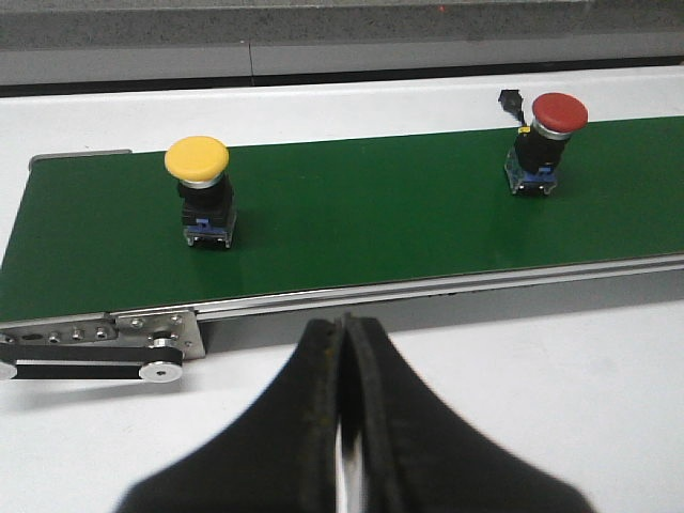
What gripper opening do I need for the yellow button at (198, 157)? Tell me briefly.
The yellow button at (198, 157): about 3.6 cm.
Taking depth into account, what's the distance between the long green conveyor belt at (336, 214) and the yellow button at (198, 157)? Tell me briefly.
Best guess: 12.0 cm.
